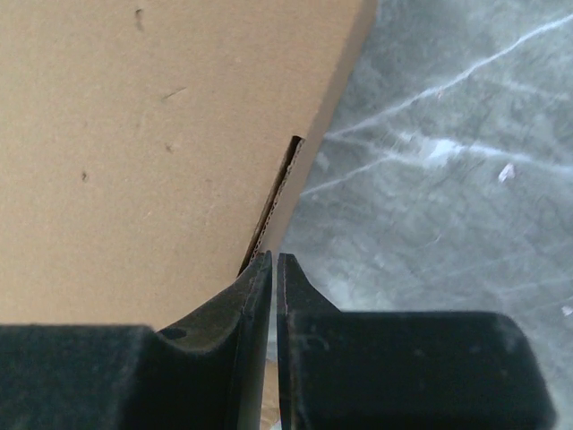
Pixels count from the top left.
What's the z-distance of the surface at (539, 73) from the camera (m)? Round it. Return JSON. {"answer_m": 0.17}
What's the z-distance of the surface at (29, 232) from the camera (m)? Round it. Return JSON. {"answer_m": 0.21}
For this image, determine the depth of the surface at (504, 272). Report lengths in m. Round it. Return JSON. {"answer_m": 0.19}
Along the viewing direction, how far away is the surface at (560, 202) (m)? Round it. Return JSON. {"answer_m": 0.18}
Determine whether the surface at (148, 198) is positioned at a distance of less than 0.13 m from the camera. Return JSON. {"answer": false}
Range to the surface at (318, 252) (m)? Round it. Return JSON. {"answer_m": 0.20}
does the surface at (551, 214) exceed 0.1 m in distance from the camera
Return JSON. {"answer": true}
